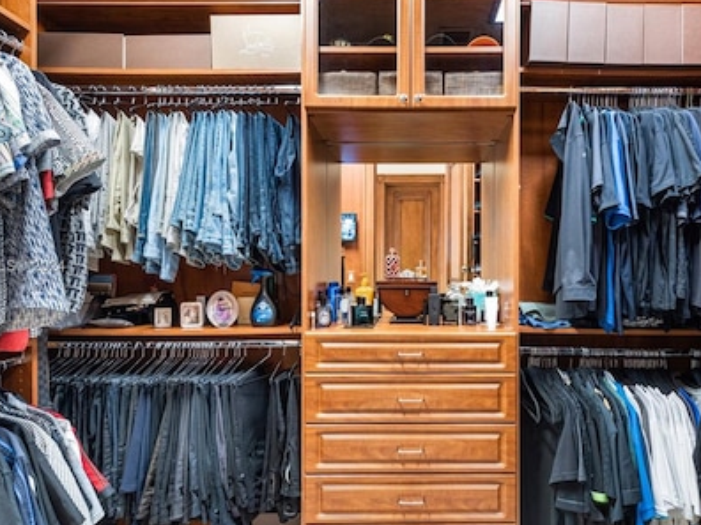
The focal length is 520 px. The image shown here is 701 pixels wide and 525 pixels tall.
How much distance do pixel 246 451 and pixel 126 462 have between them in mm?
429

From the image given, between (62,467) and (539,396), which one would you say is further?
(539,396)

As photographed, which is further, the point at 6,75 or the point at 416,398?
the point at 416,398

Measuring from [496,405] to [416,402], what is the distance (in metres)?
0.29

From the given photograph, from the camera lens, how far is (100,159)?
164 centimetres

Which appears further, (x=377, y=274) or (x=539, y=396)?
(x=377, y=274)

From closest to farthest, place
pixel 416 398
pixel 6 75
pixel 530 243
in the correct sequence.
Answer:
pixel 6 75 < pixel 416 398 < pixel 530 243

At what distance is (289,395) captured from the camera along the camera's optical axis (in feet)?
6.68

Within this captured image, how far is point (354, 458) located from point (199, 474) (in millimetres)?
573

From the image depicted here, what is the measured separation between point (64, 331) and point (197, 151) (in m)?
0.89

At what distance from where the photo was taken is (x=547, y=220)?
7.46ft

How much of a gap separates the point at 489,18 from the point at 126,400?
6.47 feet

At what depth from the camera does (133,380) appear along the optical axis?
209cm

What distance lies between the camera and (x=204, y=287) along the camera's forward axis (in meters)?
2.45

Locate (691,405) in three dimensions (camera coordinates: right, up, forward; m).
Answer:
(1.23, -0.52, 1.76)

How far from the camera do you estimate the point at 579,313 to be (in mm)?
1912

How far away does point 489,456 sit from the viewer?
72.0 inches

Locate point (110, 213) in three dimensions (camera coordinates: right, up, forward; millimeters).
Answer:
(-903, 189, 2114)

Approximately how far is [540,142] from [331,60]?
1000 millimetres

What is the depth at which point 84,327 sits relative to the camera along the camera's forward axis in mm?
2216

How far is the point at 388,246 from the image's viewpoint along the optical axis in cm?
241

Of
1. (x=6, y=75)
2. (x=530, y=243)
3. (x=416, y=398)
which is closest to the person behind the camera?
(x=6, y=75)

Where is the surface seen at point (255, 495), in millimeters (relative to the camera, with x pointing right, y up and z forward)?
(-349, -886, 2027)
